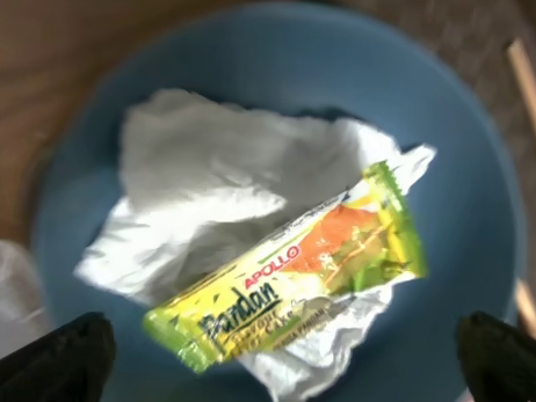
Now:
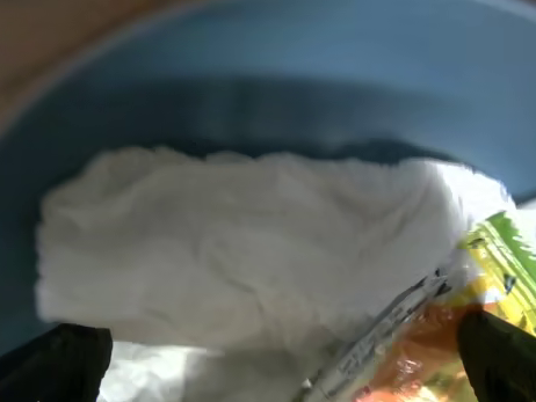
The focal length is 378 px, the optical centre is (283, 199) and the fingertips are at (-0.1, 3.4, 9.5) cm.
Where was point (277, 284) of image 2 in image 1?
[254, 184]
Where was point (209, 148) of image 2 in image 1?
[222, 99]
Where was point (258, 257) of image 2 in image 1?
[245, 165]
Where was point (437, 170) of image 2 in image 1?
[356, 128]
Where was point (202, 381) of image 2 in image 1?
[202, 239]
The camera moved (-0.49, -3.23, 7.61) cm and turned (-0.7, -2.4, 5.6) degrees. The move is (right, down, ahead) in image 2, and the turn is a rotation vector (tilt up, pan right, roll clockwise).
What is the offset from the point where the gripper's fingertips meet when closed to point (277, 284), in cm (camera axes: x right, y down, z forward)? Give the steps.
Same point in image 1: (254, 184)
Lens distortion: small
With the camera's turn undone = (254, 184) rotated by (0.7, 2.4, -5.6) degrees = (268, 182)
Shift in y = 182 - 284 = -102 px
Pixels from centre = 182 - 199 = -17 px
Depth = (focal length · move down - pixels from centre · move ahead) / shift = (378 · (-3.23) - (-17) · 7.61) / (-102) = (-1220.94 - (-129.37)) / (-102) = -1091.57 / (-102) = 10.7 cm
Right of the camera = (x - centre x) · depth / focal length = (277 - 283) · 10.7 / 378 = -0.2 cm
Down from the camera = (y - centre y) · depth / focal length = (284 - 199) · 10.7 / 378 = 2.4 cm
From the fingertips = (right, down, depth) - fingertips = (-0.2, 2.4, 10.7) - (-0.1, 3.4, 9.5) = (-0.1, -1.0, 1.2) cm
Between the fingers? maybe
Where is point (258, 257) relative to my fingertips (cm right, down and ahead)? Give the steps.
Same point in image 1: (245, 165)
Lens distortion: small
With the camera's turn undone = (245, 165) rotated by (0.7, 2.4, -5.6) degrees = (258, 164)
Shift in y = 164 - 257 = -93 px
Pixels from centre = 164 - 199 = -35 px
Depth = (focal length · move down - pixels from centre · move ahead) / shift = (378 · (-3.23) - (-35) · 7.61) / (-93) = (-1220.94 - (-266.35)) / (-93) = -954.59 / (-93) = 10.3 cm
Right of the camera = (x - centre x) · depth / focal length = (258 - 283) · 10.3 / 378 = -0.7 cm
Down from the camera = (y - centre y) · depth / focal length = (257 - 199) · 10.3 / 378 = 1.6 cm
From the fingertips = (right, down, depth) - fingertips = (-0.7, 1.6, 10.3) - (-0.1, 3.4, 9.5) = (-0.6, -1.8, 0.8) cm
Between the fingers? maybe
